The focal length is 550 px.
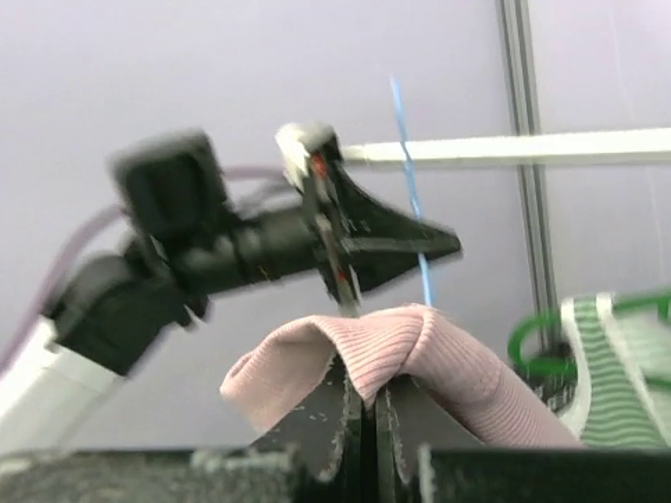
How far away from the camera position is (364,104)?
73.4cm

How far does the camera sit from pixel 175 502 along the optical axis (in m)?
0.032

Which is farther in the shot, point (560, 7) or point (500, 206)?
point (500, 206)

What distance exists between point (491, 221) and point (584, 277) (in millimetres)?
181

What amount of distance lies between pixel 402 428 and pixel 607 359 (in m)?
0.412

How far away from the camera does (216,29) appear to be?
638mm

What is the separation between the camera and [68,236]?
0.645 meters

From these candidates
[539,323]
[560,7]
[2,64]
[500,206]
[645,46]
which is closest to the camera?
[539,323]

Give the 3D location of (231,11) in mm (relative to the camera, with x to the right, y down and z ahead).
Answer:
(-117, -271, 639)

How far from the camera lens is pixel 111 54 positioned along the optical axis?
606mm

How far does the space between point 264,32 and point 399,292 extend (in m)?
0.419

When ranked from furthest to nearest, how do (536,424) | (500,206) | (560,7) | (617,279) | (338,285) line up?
(500,206), (617,279), (560,7), (338,285), (536,424)

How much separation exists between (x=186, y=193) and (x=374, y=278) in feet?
0.462

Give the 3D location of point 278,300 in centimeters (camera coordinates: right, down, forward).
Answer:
(-7.9, 7.0, 77.3)

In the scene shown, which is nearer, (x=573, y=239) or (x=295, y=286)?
(x=295, y=286)

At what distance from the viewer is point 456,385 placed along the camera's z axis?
4.40 inches

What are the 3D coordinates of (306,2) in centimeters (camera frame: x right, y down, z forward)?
(-3.4, -29.6, 66.6)

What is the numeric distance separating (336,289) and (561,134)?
0.558 metres

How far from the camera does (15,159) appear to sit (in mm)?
602

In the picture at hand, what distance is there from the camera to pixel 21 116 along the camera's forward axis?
1.943 feet

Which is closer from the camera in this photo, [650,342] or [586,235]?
[650,342]

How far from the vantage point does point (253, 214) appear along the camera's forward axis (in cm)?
40.4

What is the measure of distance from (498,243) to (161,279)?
65.3 centimetres
